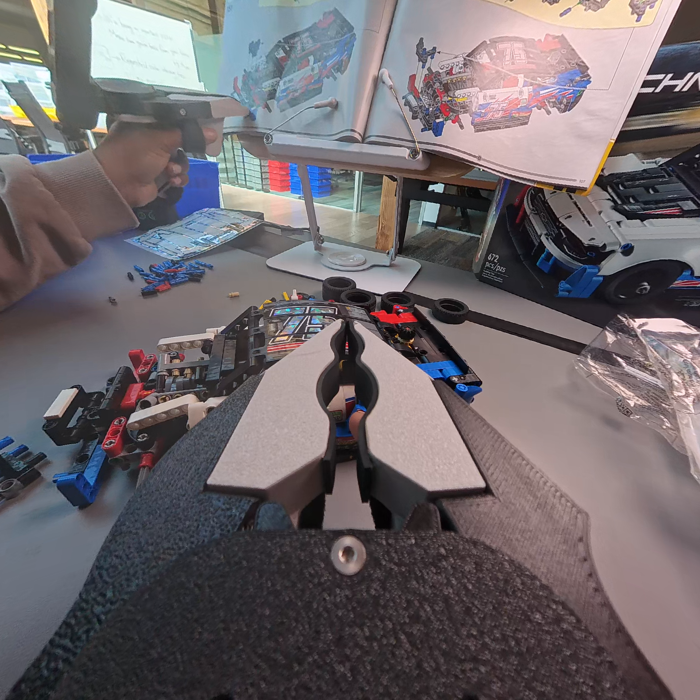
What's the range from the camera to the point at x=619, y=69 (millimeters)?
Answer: 284 millimeters
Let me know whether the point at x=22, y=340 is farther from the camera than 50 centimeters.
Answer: no
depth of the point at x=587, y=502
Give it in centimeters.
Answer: 18.3 centimeters
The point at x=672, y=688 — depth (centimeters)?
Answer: 12.0 centimeters
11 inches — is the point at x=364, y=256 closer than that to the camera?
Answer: no
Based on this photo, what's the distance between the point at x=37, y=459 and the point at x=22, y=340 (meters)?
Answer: 0.172 meters
